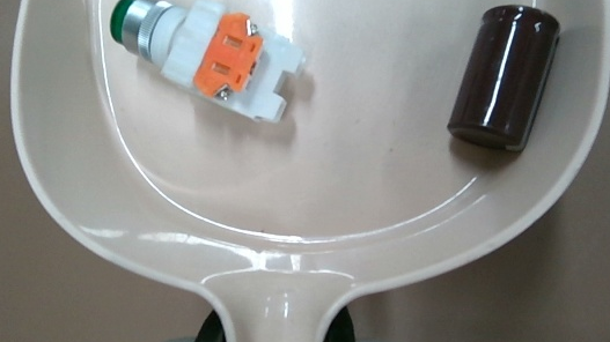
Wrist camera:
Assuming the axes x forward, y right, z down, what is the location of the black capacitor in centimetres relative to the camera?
(18.0, 7.8, -3.3)

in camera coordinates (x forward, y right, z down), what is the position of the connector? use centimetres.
(20.2, -4.5, -5.3)

